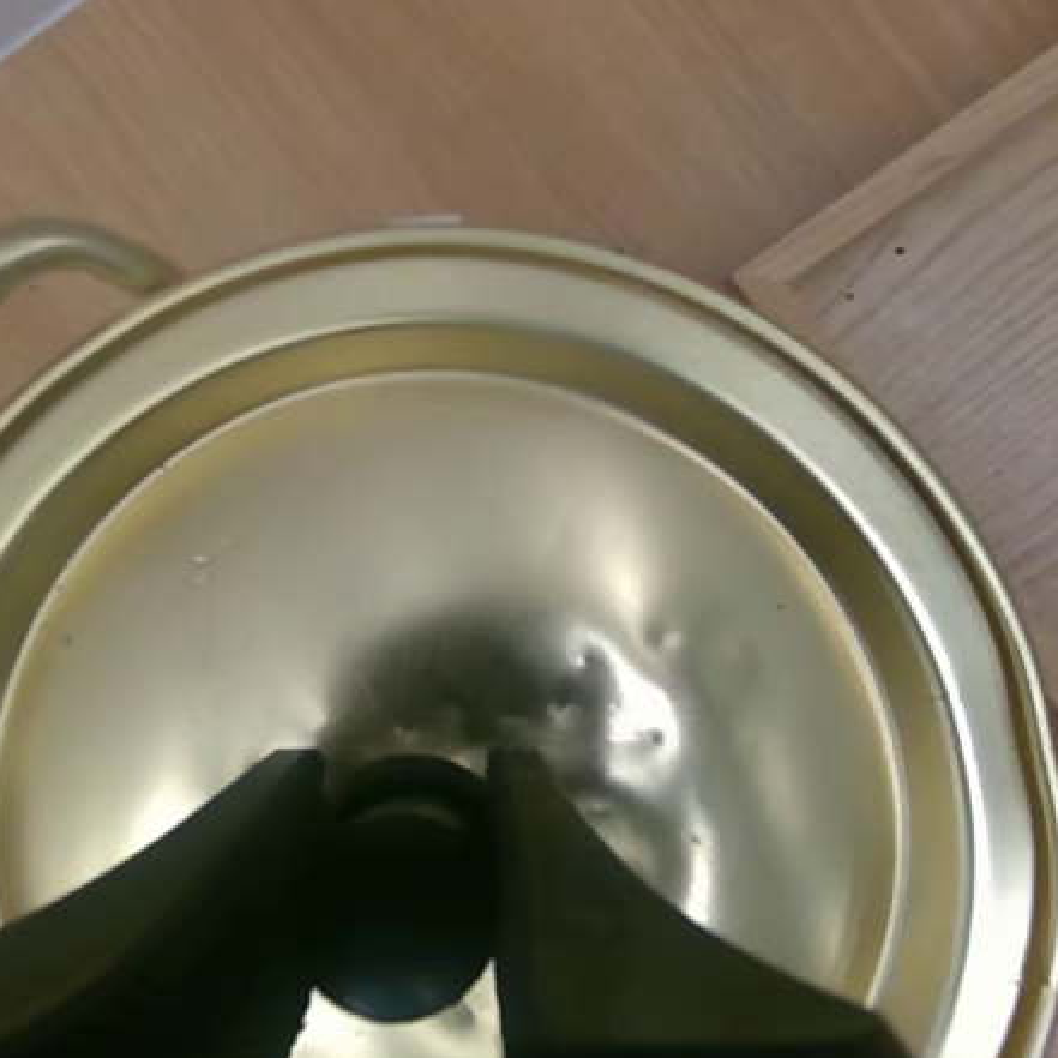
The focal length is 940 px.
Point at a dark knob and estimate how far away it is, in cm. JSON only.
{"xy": [404, 927], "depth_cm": 10.9}
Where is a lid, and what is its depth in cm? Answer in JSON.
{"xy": [445, 555], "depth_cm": 13.9}
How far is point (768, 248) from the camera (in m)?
0.218
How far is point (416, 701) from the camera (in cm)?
13.8
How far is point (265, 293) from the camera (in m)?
0.135
